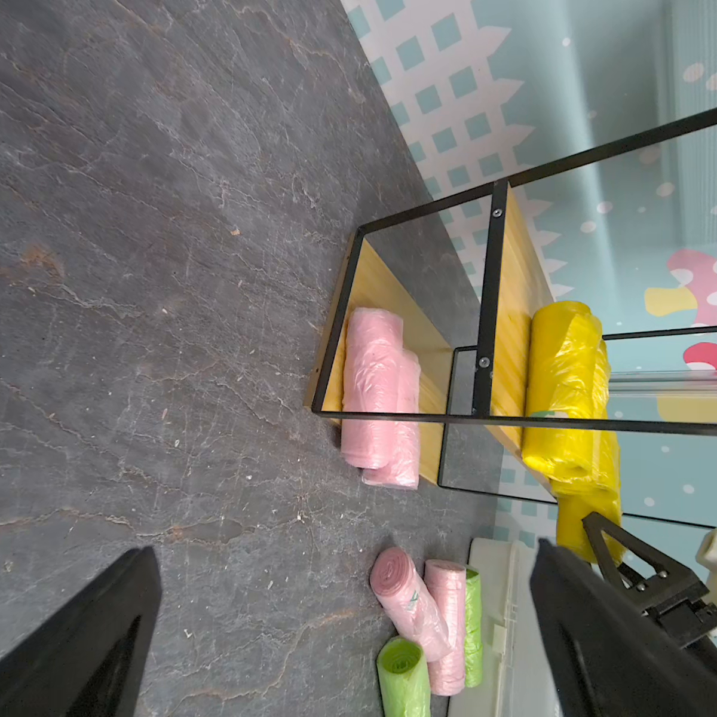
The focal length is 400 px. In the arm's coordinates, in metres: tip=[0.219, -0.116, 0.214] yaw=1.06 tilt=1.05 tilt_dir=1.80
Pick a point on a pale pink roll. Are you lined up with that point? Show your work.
Pale pink roll: pixel (396, 584)
Where the gripper would land if it went straight down: (46, 487)
Error right in the picture ≈ 0.314 m
Error up in the picture ≈ -0.128 m
Picture right, in the arm's axes = (cos(yaw), sin(yaw)) = (cos(1.06), sin(1.06)) = (0.489, 0.872)
Picture up, in the arm's axes = (-sin(yaw), cos(yaw)) = (-0.872, 0.489)
Move = error right * picture right + error up * picture up = 0.314 * (0.489, 0.872) + (-0.128) * (-0.872, 0.489) = (0.265, 0.211) m
Target = tip + move = (0.219, -0.116) + (0.265, 0.211) = (0.484, 0.095) m
Distance to move = sqrt(0.265^2 + 0.211^2) = 0.339 m
Lined up (within 0.02 m)? 0.339 >= 0.02, so no
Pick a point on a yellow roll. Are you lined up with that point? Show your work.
Yellow roll: pixel (567, 347)
Where the gripper would land if it went straight down: (46, 487)
Error right in the picture ≈ 0.287 m
Error up in the picture ≈ 0.087 m
Picture right, in the arm's axes = (cos(yaw), sin(yaw)) = (cos(1.06), sin(1.06)) = (0.489, 0.872)
Picture up, in the arm's axes = (-sin(yaw), cos(yaw)) = (-0.872, 0.489)
Move = error right * picture right + error up * picture up = 0.287 * (0.489, 0.872) + 0.087 * (-0.872, 0.489) = (0.064, 0.293) m
Target = tip + move = (0.219, -0.116) + (0.064, 0.293) = (0.283, 0.177) m
Distance to move = sqrt(0.064^2 + 0.293^2) = 0.300 m
Lined up (within 0.02 m)? 0.300 >= 0.02, so no
